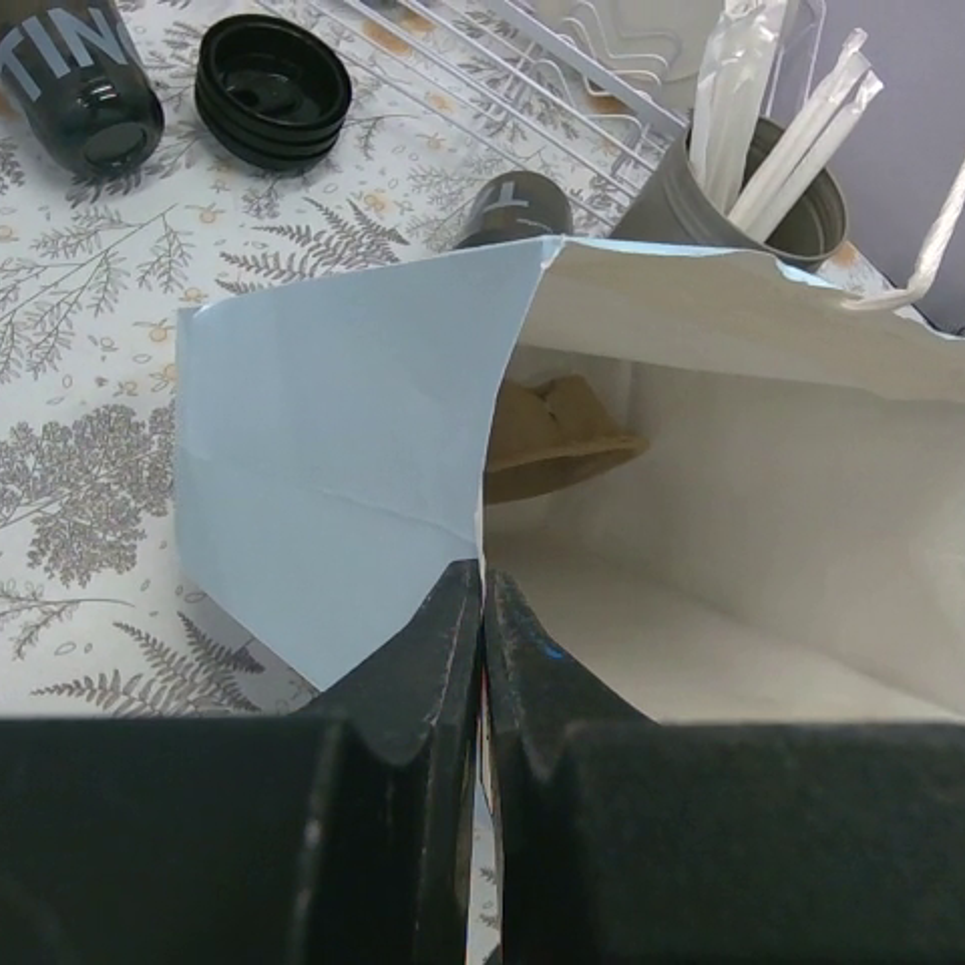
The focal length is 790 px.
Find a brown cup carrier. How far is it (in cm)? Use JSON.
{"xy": [555, 437], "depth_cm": 32.7}
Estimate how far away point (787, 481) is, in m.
0.29
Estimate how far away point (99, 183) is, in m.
0.45
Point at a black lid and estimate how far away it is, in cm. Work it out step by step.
Location: (274, 89)
Edges: (199, 65), (343, 121)
Size in pixels = √((343 − 199)² + (121 − 65)²) = 155 px
Actual size ≈ 8.6 cm
Depth = focal length × actual size / size in pixels = 790 × 8.6 / 155 = 43.8 cm
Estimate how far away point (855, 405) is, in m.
0.26
